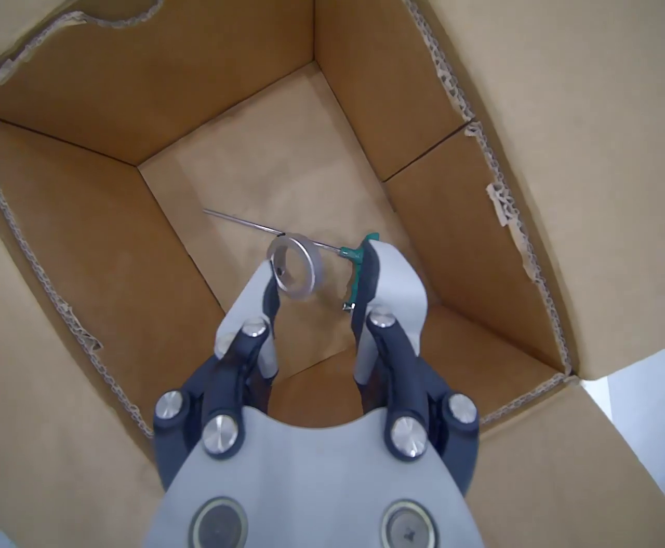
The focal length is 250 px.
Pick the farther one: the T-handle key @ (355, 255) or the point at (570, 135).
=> the T-handle key @ (355, 255)
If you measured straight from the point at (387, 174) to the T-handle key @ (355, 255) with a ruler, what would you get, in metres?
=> 0.085 metres
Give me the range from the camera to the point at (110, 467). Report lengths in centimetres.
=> 12.5 centimetres
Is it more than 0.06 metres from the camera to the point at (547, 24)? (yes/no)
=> yes
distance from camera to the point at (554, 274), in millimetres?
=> 116 millimetres
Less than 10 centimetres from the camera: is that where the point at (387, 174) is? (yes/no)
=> no
